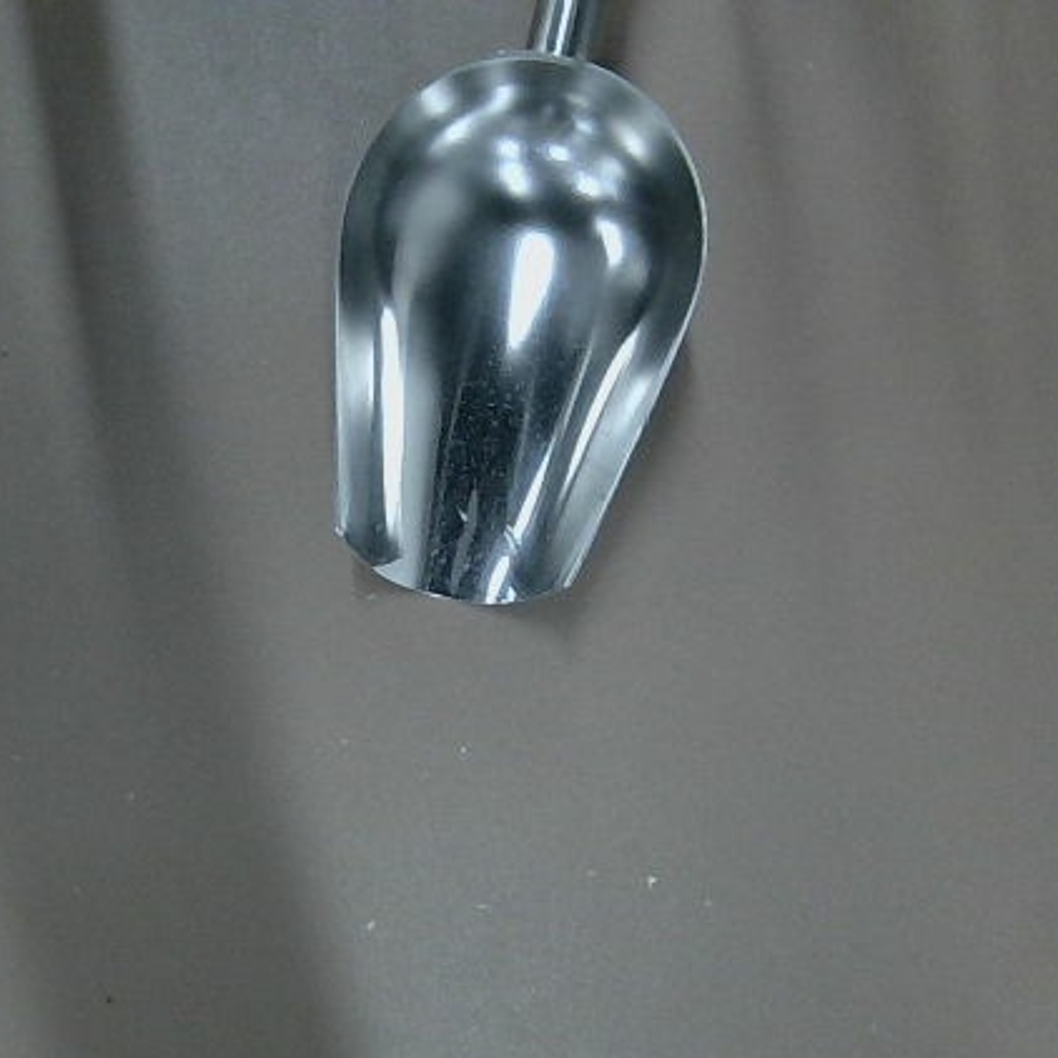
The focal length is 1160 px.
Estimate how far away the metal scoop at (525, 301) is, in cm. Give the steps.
Real size ≈ 9.6 cm
Edges: (338, 276), (691, 323)
Size in pixels = √((691 − 338)² + (323 − 276)²) = 356 px
Depth = focal length × real size / size in pixels = 1160 × 9.6 / 356 = 31.3 cm
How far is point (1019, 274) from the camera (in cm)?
33.8
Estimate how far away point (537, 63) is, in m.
0.305
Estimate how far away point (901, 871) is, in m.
0.346
